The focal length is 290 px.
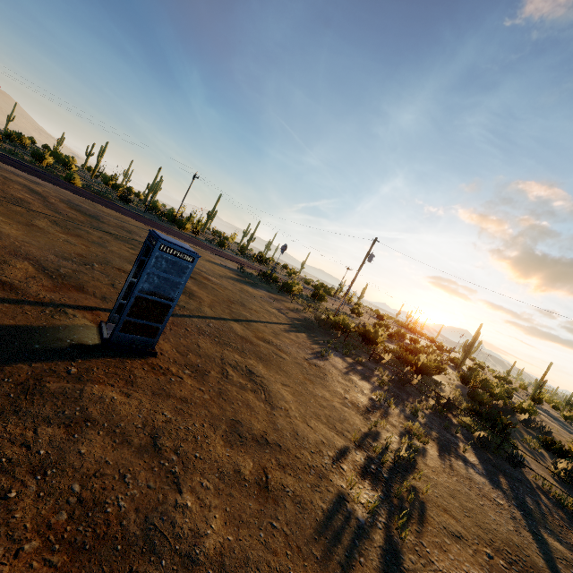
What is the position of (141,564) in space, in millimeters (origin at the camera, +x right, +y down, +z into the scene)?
(-1528, 2937, 3027)

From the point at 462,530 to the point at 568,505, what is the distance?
907cm

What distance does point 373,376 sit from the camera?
1581 centimetres

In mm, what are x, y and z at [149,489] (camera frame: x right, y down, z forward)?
(-1830, 2700, 3814)

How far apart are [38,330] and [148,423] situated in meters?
3.16

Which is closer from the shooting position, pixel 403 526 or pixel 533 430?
pixel 403 526

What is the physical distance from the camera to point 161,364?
22.2 ft

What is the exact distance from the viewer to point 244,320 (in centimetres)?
1388

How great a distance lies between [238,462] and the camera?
5043 mm

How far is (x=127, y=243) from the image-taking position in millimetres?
17125

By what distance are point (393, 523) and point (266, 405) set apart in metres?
3.53

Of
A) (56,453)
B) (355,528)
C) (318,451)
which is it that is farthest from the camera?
(318,451)

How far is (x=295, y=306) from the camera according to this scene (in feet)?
84.4

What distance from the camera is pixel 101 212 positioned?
22125mm

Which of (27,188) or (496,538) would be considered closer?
(496,538)

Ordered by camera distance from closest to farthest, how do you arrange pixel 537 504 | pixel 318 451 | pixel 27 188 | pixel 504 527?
1. pixel 318 451
2. pixel 504 527
3. pixel 537 504
4. pixel 27 188

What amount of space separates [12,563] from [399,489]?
22.8ft

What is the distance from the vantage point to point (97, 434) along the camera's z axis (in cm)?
418

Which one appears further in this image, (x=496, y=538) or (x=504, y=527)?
(x=504, y=527)

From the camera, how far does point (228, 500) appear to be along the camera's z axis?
4254 mm

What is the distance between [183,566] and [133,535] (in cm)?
66

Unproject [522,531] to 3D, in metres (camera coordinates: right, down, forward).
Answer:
(6.30, 6.54, 7.65)

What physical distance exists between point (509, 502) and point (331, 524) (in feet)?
26.4
